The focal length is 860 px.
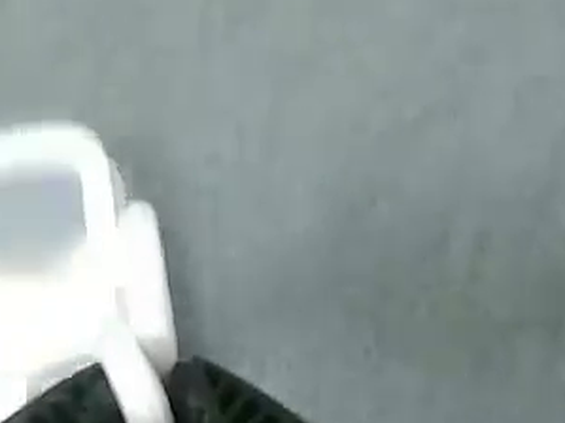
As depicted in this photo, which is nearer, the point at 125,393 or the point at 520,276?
the point at 125,393

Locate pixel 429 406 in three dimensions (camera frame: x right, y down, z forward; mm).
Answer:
(54, 72, 320)

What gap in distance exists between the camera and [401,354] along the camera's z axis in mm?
325

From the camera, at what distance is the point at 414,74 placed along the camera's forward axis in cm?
36.6

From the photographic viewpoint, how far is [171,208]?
12.92 inches

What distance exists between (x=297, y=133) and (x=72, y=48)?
0.318ft

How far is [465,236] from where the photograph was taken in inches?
13.59

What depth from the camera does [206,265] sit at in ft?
1.061

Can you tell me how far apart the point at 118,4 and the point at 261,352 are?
0.155 metres

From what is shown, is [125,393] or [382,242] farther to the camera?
[382,242]

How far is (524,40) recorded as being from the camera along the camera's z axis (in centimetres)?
37.9

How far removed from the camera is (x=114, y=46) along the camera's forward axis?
0.347 m

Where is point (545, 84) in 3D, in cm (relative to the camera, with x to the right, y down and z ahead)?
(10.9, -5.3, 37.4)

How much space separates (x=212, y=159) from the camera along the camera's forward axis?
0.338 m

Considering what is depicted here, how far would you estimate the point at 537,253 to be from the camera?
13.67 inches

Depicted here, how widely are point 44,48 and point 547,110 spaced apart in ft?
0.682

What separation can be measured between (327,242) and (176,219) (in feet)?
0.194

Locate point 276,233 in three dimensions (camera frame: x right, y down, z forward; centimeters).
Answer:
(-0.2, 0.8, 33.3)

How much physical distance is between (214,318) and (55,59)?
122mm

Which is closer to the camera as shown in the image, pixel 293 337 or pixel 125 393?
pixel 125 393

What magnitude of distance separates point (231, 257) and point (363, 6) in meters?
0.126
